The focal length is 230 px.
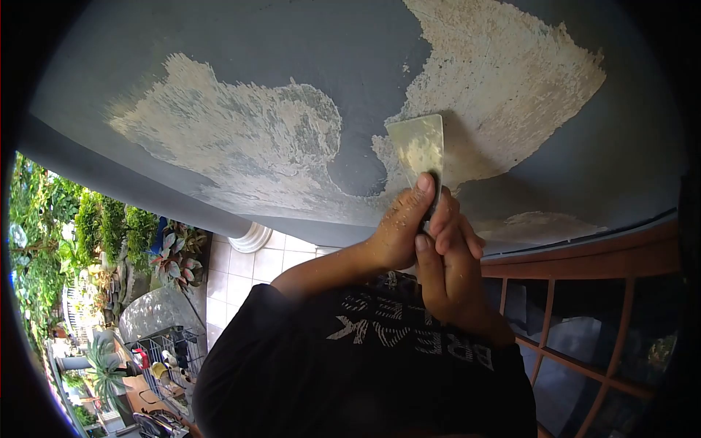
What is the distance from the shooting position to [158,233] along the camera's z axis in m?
1.374

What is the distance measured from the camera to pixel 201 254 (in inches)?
70.75

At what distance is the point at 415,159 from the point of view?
0.185 metres

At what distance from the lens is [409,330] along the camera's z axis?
220 mm

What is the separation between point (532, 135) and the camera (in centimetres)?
14.8

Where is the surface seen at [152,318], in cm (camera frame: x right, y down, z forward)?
(-213.6, 98.2, 149.9)

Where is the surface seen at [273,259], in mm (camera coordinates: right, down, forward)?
(-714, 299, 1919)

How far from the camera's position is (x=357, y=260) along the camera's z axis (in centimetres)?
25.7

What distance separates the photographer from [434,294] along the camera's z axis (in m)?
0.197

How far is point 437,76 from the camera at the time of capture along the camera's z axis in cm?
12.1

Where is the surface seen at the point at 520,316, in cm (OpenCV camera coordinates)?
(125.8, 68.3, 123.2)

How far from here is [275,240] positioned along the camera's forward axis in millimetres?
1879
